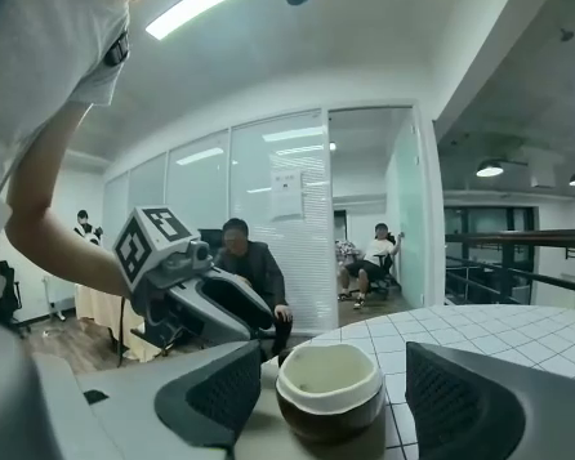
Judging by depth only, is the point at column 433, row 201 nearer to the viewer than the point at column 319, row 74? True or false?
True.

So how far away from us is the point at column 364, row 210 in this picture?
381 centimeters.

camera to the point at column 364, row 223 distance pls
381 centimeters.

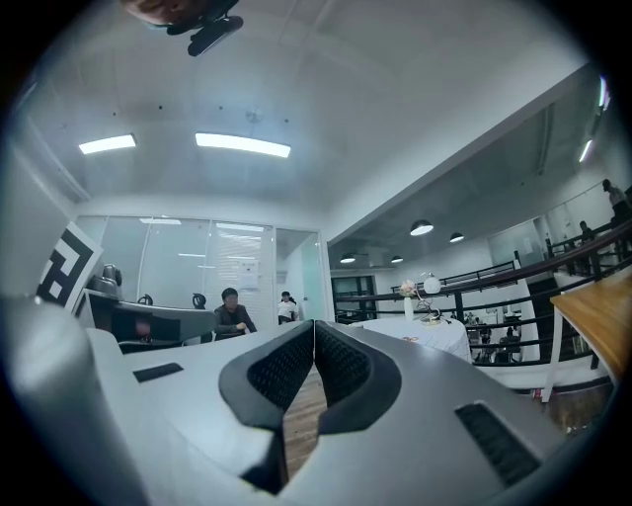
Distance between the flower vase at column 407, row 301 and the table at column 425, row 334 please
44 centimeters.

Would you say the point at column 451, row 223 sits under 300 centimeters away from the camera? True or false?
False.

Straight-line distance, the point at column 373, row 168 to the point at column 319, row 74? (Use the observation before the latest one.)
231 centimeters.

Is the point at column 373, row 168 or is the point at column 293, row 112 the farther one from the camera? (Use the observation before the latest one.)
The point at column 373, row 168.

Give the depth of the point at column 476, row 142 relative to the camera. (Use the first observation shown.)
252 centimeters.

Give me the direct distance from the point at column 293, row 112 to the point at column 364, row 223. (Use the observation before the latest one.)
270 centimeters.

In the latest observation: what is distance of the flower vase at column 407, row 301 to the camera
115 centimeters.

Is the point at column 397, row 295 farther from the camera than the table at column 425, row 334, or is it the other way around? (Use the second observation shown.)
The point at column 397, row 295.

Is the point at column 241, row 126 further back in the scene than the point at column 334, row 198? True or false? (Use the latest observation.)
False.

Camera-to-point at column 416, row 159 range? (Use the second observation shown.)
134 centimeters.

